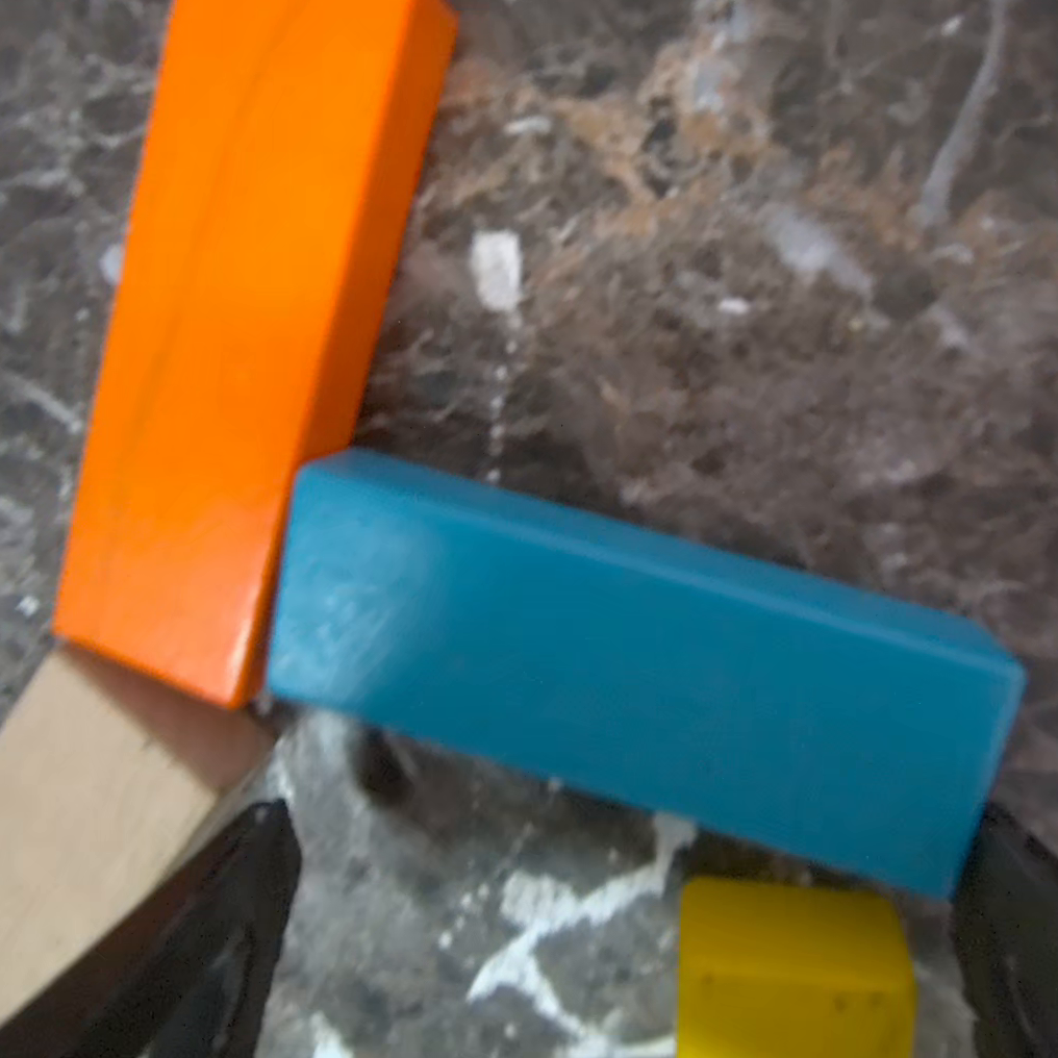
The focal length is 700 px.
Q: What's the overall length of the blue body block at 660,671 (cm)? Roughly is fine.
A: roughly 9 cm
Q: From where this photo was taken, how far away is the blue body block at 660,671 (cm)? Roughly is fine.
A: roughly 8 cm
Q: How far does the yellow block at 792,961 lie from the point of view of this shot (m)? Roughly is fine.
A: roughly 0.09 m
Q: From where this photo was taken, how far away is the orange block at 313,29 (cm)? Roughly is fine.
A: roughly 8 cm
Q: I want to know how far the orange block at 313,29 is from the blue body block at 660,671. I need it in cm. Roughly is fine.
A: roughly 8 cm
